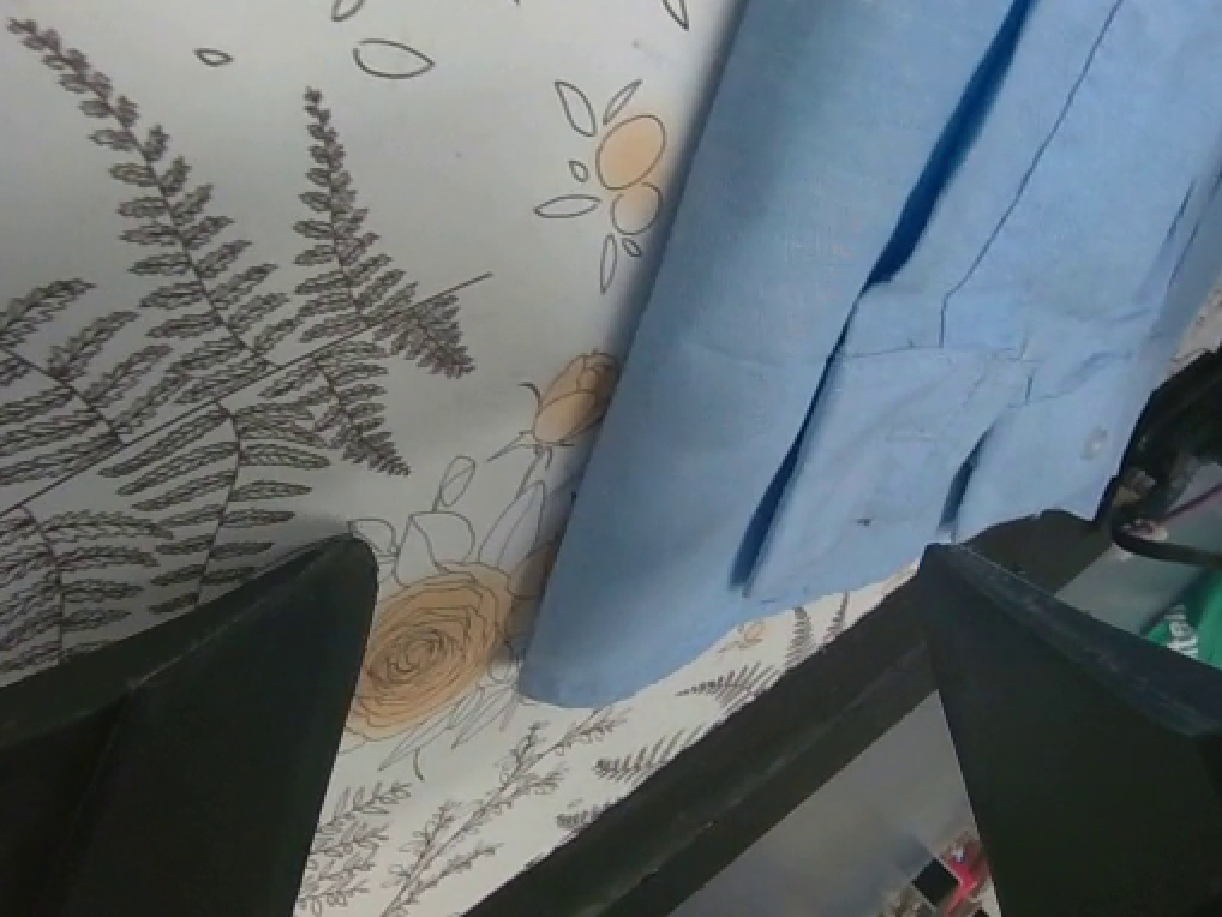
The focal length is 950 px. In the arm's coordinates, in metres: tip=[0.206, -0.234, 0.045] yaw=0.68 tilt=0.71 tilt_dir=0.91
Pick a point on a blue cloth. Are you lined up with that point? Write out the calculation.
Blue cloth: at (1019, 90)
Spot straight below the gripper: (536, 462)
Offset right in the picture ≈ 0.090 m
Offset up in the picture ≈ 0.051 m
Picture right, in the arm's axes = (cos(yaw), sin(yaw)) = (cos(0.68), sin(0.68)) = (0.778, 0.629)
Picture up, in the arm's axes = (-sin(yaw), cos(yaw)) = (-0.629, 0.778)
Move = offset right × picture right + offset up × picture up = 0.090 × (0.778, 0.629) + 0.051 × (-0.629, 0.778) = (0.038, 0.096) m
Goal = tip + move = (0.206, -0.234) + (0.038, 0.096) = (0.244, -0.138) m
Distance to move = √(0.038² + 0.096²) = 0.103 m
Lined up (within 0.02 m)? 0.103 ≥ 0.02, so no
